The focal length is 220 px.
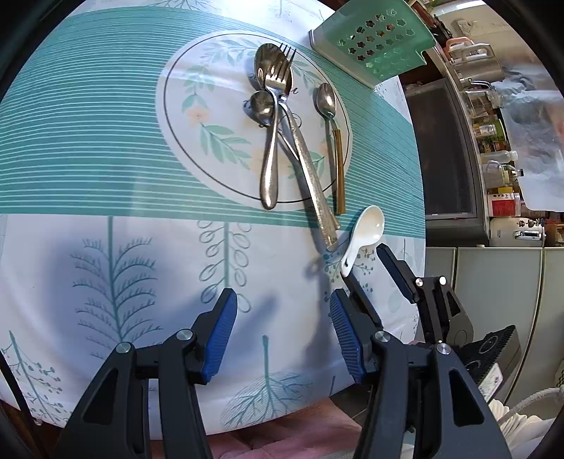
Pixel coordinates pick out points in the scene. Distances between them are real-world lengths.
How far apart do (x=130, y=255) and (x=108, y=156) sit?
6.5 cm

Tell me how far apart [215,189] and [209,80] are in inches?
3.70

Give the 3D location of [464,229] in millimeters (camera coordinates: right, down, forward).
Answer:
(574, -32, 508)

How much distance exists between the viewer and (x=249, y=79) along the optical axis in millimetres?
152

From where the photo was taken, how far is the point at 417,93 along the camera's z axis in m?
0.64

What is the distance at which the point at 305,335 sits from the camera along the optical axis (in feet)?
0.59

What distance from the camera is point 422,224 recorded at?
319mm

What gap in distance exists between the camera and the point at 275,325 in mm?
163

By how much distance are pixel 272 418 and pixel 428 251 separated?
2.235ft

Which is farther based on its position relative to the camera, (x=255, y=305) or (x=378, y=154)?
(x=378, y=154)

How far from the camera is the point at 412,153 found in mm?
320

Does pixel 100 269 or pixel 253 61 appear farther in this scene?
pixel 253 61

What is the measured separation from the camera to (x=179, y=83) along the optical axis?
12.1 centimetres

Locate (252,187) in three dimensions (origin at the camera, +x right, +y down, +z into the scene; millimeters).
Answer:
(-21, -38, 155)

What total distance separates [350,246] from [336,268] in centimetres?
2.5

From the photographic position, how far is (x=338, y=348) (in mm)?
203

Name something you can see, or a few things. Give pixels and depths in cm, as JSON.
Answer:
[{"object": "wooden-handled spoon", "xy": [331, 106], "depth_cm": 18.9}, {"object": "round leaf-patterned plate", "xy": [197, 89], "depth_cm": 12.9}, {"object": "fork", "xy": [282, 70], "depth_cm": 15.4}]

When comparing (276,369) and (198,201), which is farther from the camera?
(276,369)
